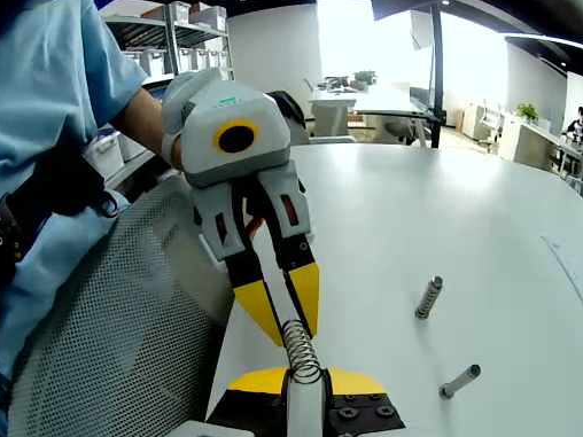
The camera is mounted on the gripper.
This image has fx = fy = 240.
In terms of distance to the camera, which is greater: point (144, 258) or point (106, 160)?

Point (106, 160).

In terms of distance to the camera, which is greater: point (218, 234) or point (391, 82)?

Point (391, 82).

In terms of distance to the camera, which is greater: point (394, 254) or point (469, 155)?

Point (469, 155).

